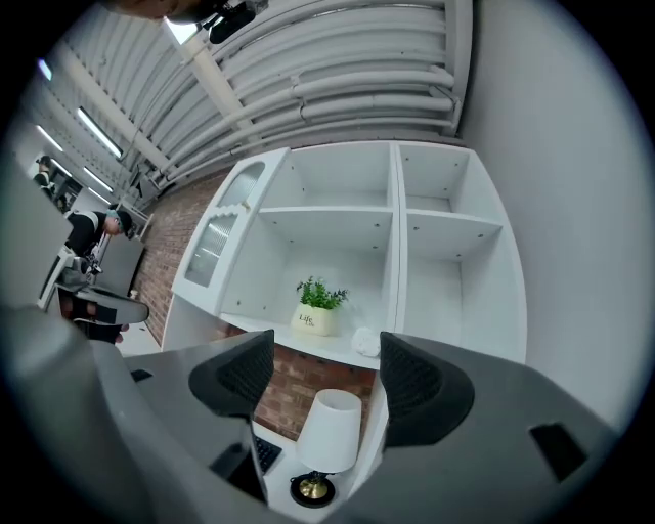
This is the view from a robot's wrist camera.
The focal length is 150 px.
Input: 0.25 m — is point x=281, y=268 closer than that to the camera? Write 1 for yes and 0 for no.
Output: 0
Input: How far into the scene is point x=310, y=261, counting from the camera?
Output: ~0.601 m
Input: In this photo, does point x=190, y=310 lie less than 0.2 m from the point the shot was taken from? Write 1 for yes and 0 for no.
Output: 0
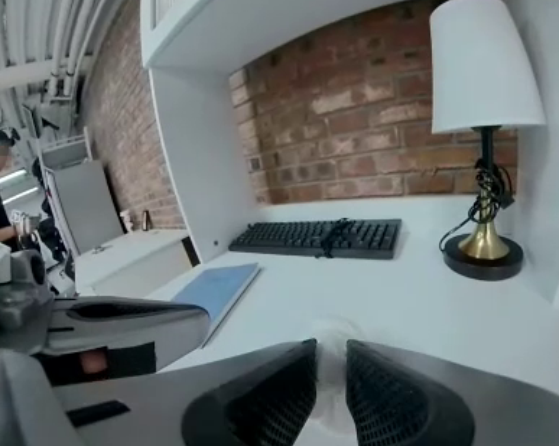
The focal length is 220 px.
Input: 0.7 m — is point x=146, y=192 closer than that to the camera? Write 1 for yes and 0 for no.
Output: 0
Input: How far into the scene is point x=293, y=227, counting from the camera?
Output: ~0.564 m
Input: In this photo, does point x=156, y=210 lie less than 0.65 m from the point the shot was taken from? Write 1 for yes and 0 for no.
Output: 0
